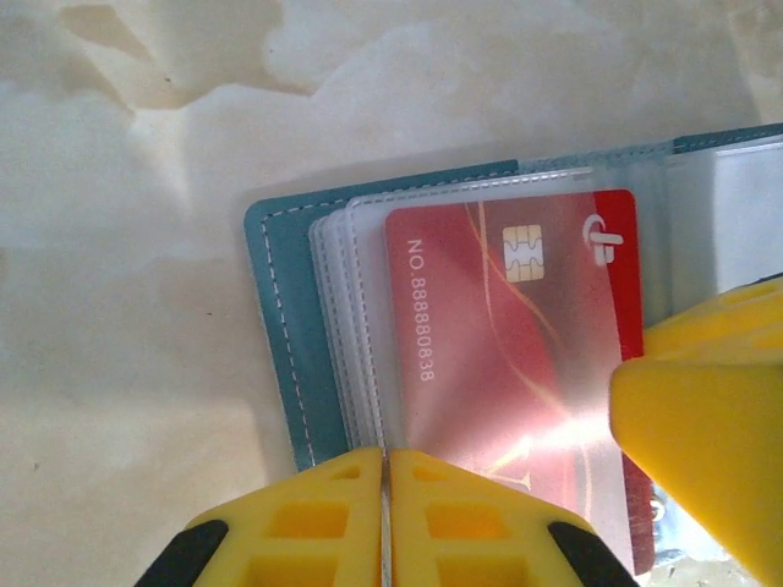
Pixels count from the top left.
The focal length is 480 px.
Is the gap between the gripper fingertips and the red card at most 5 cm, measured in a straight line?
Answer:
Yes
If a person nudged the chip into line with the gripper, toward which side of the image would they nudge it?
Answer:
left
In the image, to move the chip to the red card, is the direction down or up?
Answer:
down
